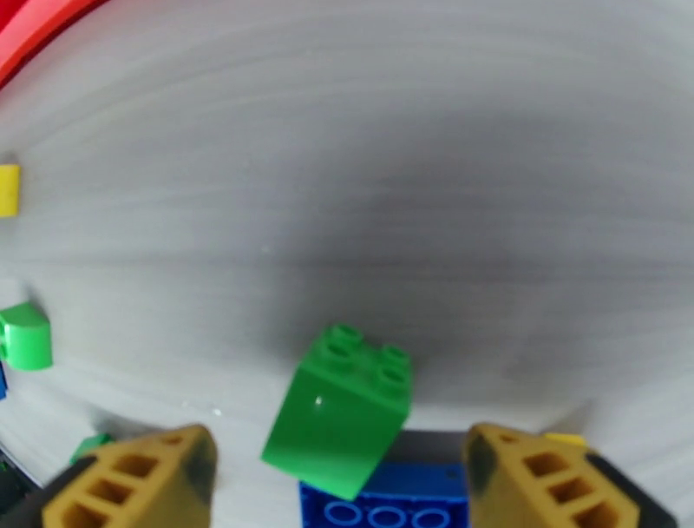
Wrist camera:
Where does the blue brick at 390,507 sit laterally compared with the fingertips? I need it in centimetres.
Right by 1.4cm
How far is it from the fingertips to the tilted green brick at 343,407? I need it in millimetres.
15mm
